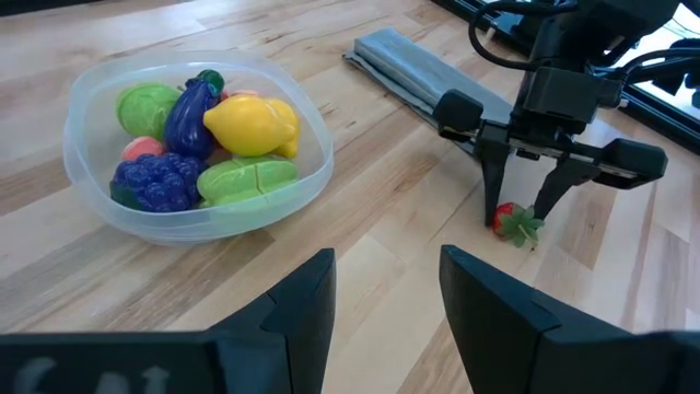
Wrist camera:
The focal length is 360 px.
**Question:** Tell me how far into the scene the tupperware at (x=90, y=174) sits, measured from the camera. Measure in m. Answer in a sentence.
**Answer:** From the lens, the tupperware at (x=90, y=174) is about 0.213 meters away.

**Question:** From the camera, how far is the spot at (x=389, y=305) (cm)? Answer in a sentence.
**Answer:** The distance between the lens and the spot at (x=389, y=305) is 25.7 centimeters.

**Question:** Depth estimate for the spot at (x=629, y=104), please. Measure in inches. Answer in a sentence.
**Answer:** The range from the camera to the spot at (x=629, y=104) is 21.7 inches.

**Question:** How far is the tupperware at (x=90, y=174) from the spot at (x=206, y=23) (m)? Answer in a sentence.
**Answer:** The distance of the tupperware at (x=90, y=174) from the spot at (x=206, y=23) is about 0.288 meters.

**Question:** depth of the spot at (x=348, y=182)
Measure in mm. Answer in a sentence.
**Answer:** From the viewpoint of this photo, the spot at (x=348, y=182) is 322 millimeters away.

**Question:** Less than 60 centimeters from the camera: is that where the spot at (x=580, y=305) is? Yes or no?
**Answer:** Yes

